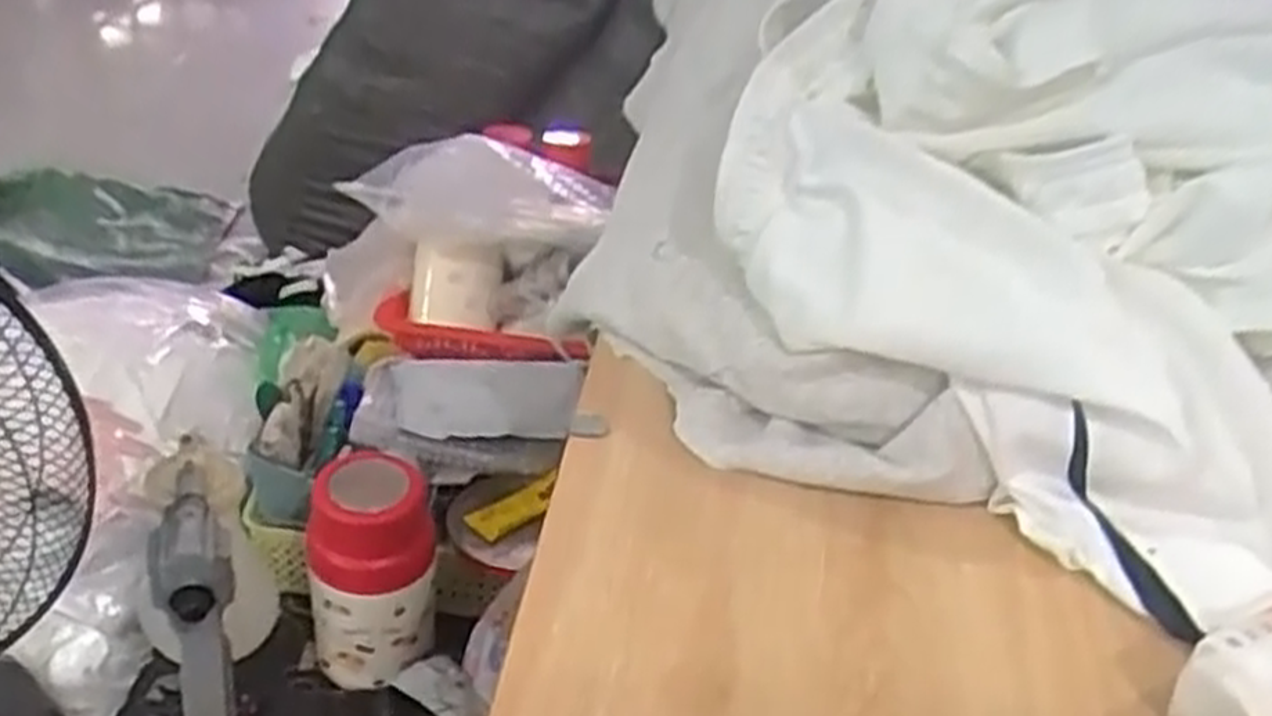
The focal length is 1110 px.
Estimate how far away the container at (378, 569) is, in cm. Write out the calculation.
Endpoints: (369, 449), (369, 690)
Real size ≈ 19.4 cm
Size in the image = 690 - 449 = 241 px
Depth = focal length · real size / size in the image = 1110 · 19.4 / 241 = 89.4 cm
